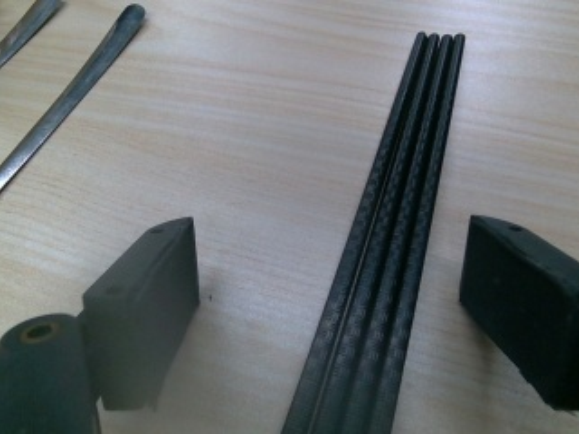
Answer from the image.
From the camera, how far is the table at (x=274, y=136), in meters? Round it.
Around 0.13 m
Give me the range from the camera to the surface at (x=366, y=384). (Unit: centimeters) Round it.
Around 9 cm
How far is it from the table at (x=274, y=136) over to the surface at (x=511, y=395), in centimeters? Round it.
Around 10 cm
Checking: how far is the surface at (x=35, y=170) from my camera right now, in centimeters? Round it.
Around 13 cm
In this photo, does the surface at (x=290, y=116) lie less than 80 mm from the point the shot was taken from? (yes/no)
No
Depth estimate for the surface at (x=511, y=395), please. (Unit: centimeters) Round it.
Around 9 cm
